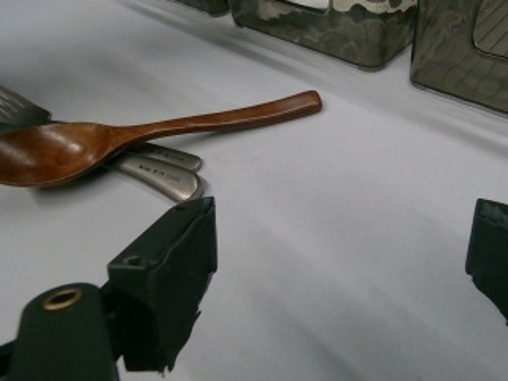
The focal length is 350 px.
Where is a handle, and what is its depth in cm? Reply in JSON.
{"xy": [297, 107], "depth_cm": 20.1}
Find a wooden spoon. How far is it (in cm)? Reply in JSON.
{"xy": [37, 156], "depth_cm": 17.9}
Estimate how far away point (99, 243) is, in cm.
16.2
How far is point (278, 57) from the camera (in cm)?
25.0
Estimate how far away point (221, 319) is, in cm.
13.2
